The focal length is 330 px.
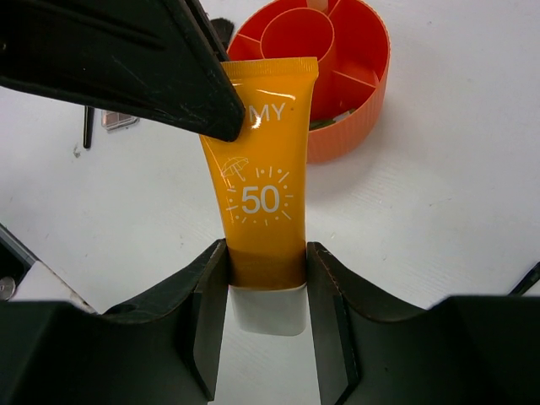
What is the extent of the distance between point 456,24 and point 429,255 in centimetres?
25.6

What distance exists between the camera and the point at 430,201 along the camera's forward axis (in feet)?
1.054

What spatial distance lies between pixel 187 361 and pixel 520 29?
443mm

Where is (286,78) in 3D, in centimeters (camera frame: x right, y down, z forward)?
(0.7, -4.3, 11.7)

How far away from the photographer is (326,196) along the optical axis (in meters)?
0.349

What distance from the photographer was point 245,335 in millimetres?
334

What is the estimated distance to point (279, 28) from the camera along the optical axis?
0.284 metres

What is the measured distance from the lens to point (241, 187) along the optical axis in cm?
12.5

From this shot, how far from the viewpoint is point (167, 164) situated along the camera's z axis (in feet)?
1.345

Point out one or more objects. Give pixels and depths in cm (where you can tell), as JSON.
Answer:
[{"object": "holder", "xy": [342, 62]}, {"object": "orange tube", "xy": [263, 182], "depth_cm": 12.4}]

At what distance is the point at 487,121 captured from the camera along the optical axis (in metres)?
0.327

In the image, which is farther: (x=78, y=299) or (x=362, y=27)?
(x=78, y=299)

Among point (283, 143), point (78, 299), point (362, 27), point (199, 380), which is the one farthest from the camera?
point (78, 299)

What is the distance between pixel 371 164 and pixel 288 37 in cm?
14.9

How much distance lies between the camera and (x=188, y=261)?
1.214 ft

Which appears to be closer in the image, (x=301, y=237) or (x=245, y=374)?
(x=301, y=237)

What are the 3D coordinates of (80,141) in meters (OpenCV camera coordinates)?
(-0.259, -0.083, 0.458)

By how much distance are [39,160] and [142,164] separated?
0.175 meters
